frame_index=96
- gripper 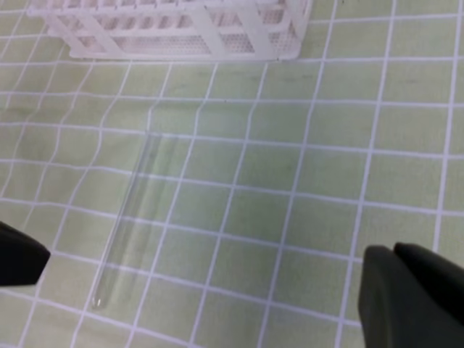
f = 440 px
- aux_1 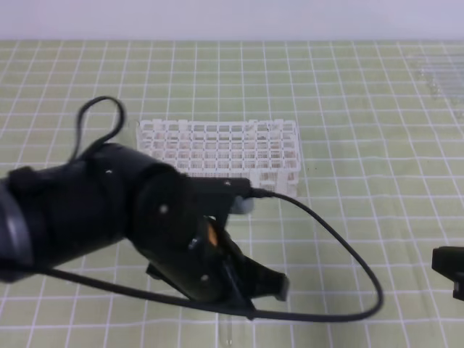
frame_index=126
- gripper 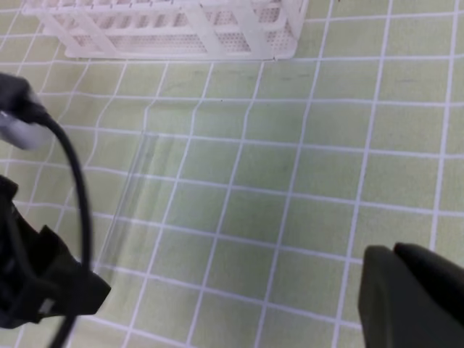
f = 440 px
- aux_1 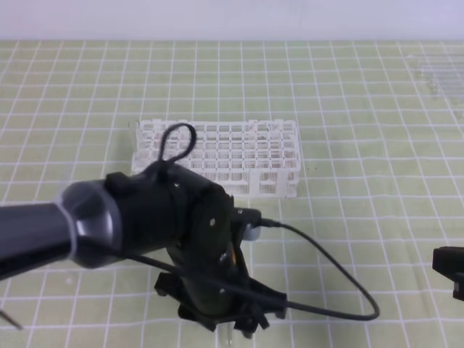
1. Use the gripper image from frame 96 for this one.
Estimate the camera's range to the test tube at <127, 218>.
About 36.0 cm from the camera.
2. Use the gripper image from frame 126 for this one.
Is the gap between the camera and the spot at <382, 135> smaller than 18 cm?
no
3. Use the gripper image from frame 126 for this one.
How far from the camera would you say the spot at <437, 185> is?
Somewhere near 28.3 cm.
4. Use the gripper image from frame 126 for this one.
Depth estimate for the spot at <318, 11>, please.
That's 37.2 cm.
